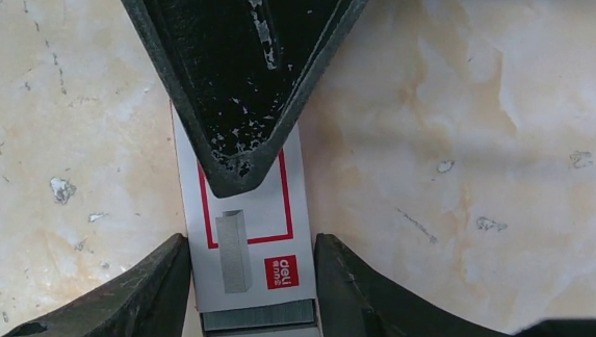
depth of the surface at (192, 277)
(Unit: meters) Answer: 0.145 m
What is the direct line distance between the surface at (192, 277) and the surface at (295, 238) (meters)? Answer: 0.036 m
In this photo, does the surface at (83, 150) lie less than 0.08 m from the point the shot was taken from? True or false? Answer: false
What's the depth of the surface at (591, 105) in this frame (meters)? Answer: 0.159 m
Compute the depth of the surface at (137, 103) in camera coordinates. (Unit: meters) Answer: 0.147 m
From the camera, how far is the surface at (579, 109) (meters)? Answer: 0.159 m
